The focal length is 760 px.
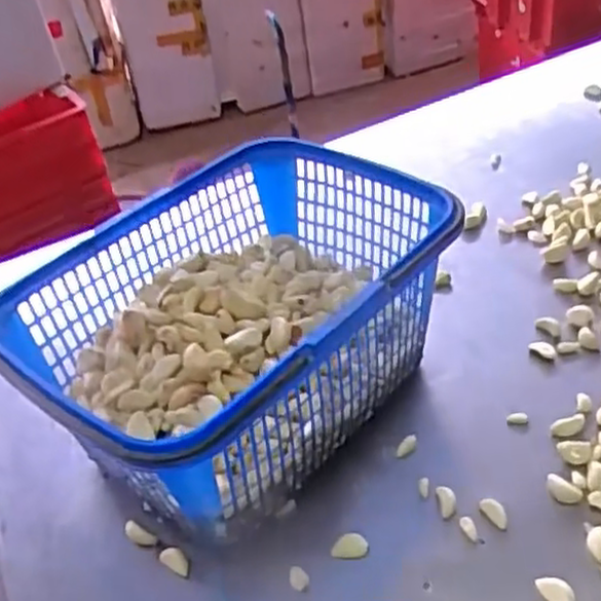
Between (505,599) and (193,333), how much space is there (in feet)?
0.999

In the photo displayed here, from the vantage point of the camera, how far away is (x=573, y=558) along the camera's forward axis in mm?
522

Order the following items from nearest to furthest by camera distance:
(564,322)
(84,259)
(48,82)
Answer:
(84,259) → (564,322) → (48,82)

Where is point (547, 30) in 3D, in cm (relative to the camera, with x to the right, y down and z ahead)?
(84.7, -92.7, 259.9)

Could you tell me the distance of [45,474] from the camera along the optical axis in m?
0.630

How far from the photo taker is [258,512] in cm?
57.2

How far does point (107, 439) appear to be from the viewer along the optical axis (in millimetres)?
451

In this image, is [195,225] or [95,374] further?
[195,225]

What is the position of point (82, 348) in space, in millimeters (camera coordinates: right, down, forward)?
(-177, 40, 630)

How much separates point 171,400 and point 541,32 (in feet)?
8.044

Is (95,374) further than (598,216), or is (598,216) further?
(598,216)

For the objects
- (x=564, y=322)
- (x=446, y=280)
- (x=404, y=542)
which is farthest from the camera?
(x=446, y=280)

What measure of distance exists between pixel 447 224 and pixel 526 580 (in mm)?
266

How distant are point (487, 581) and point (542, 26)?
7.997 ft

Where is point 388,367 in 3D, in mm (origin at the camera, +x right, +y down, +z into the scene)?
(72, 55, 615)

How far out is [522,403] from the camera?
0.637m

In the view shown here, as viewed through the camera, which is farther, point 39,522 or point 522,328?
point 522,328

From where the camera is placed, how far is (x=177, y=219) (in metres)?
0.693

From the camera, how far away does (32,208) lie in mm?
1789

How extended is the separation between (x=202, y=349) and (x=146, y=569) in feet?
0.554

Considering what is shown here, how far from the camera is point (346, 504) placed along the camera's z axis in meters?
0.591

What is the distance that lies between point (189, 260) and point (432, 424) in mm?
258

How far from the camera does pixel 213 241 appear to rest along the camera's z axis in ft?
2.365
